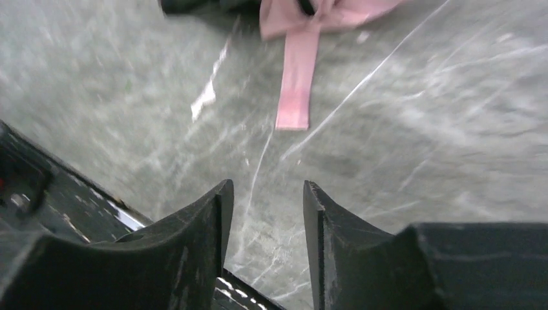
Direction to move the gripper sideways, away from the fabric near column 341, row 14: left.
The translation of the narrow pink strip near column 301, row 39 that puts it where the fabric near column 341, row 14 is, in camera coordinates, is 2.6 cm to the right, 0.2 cm up and 4.0 cm back.
